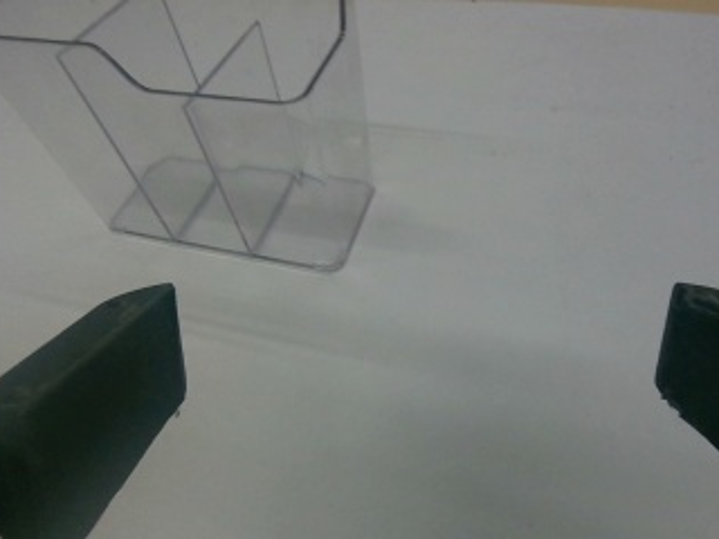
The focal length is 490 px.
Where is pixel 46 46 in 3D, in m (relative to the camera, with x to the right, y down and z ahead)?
(-0.109, -0.078, 0.172)

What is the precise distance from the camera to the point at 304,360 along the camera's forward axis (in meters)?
0.20

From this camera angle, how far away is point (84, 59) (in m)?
0.17

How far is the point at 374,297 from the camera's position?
0.695 feet

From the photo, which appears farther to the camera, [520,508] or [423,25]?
[423,25]

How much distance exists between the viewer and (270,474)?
0.17m

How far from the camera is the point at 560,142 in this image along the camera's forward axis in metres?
0.26

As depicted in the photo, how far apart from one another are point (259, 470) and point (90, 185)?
154 mm

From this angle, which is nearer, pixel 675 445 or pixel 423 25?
pixel 675 445

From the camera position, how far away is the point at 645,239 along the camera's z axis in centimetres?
21.5

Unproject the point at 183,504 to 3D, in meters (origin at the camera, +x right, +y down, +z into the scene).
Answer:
(-0.060, 0.081, 0.169)

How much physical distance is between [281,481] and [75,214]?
19.1 centimetres

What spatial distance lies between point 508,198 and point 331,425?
0.14 metres

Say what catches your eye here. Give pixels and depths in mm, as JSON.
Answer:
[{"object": "organizer", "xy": [210, 124], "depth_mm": 174}]

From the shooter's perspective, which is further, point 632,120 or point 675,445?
point 632,120

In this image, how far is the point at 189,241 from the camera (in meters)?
0.24

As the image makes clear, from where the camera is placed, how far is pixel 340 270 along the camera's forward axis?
0.22 m

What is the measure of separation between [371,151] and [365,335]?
0.12 metres
